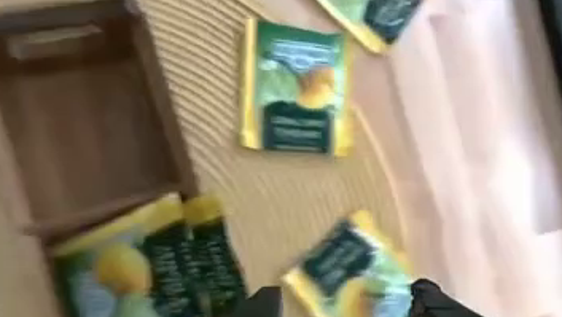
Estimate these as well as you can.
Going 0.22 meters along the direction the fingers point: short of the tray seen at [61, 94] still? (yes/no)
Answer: no
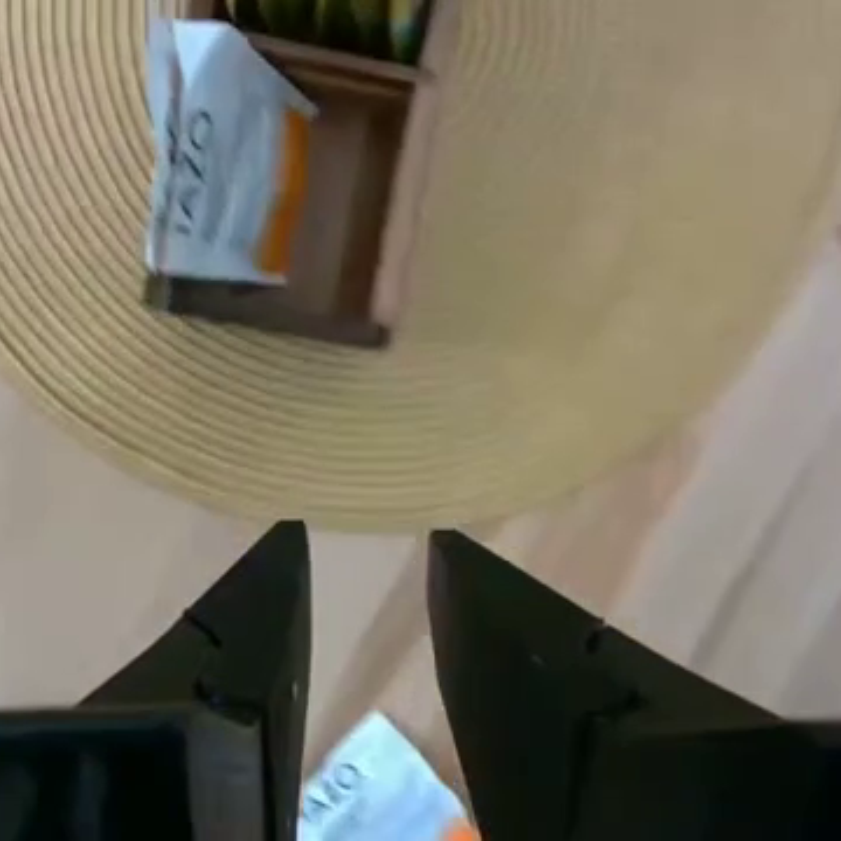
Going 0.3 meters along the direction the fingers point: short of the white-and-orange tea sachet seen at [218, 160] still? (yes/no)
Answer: no
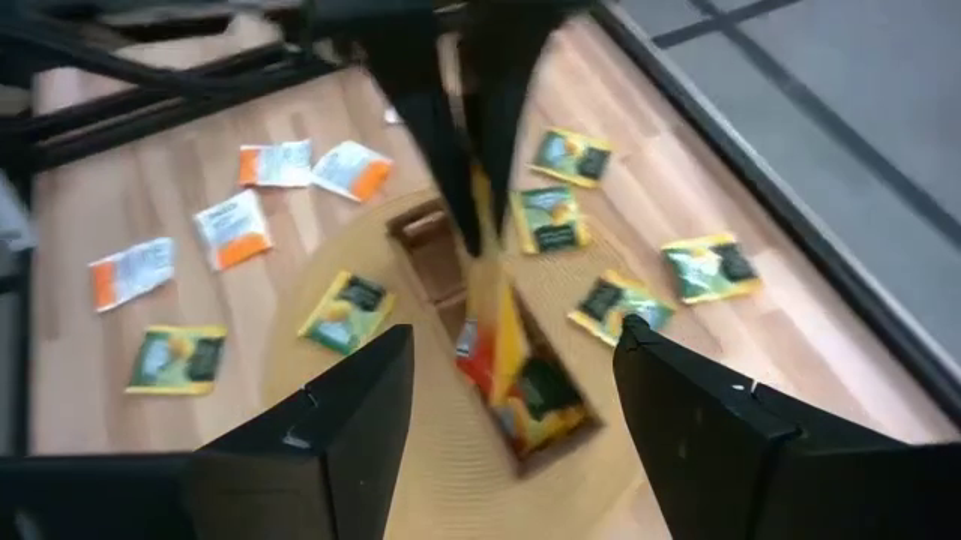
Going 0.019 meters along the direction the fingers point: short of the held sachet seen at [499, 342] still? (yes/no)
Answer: yes
